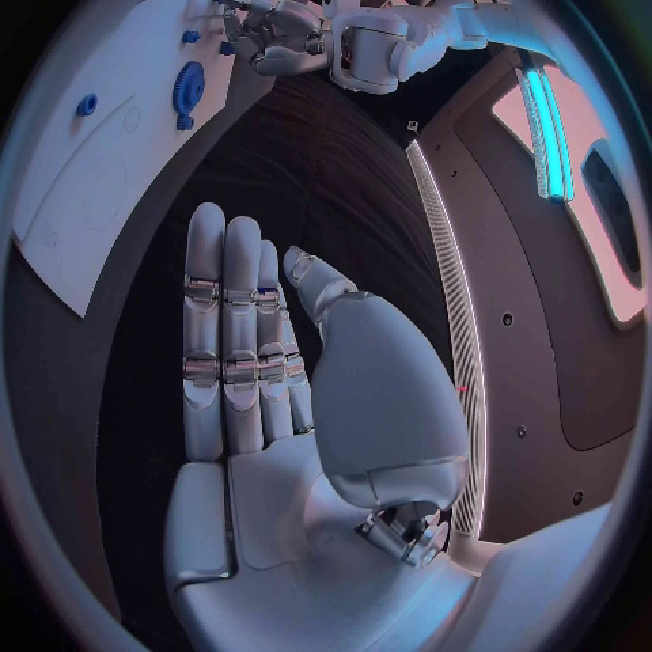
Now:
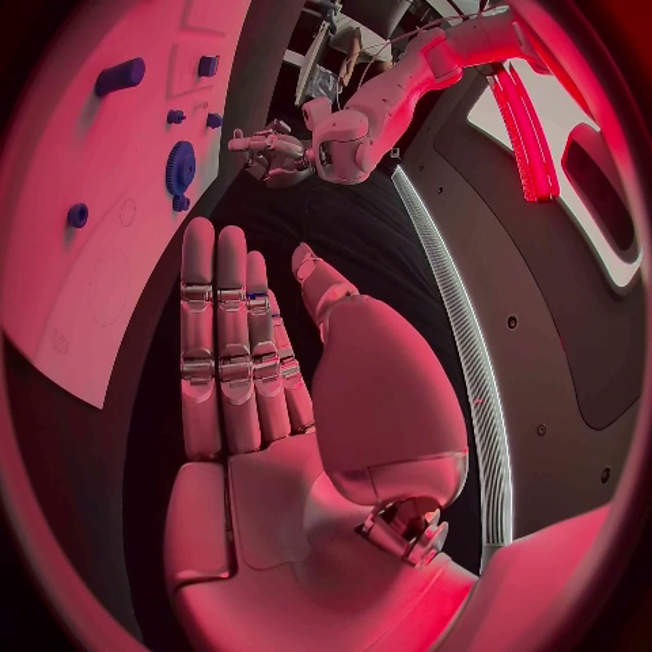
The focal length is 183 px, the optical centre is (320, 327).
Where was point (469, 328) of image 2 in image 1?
[464, 315]
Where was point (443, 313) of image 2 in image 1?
[440, 294]
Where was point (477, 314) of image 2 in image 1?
[473, 303]
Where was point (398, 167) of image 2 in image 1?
[414, 142]
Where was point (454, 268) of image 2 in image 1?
[457, 253]
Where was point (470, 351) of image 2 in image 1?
[462, 338]
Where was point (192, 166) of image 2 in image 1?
[200, 86]
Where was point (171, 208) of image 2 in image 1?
[175, 126]
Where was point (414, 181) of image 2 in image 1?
[429, 158]
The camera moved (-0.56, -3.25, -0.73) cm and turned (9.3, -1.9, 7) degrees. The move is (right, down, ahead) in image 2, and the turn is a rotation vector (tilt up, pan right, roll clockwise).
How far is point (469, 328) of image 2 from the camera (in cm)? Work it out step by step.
In image 1: (464, 315)
Lens distortion: too large to triangulate
Estimated depth ≈ 120.7 cm
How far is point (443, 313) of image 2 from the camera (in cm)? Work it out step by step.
In image 1: (440, 294)
Lens distortion: too large to triangulate
Estimated depth ≈ 142.1 cm
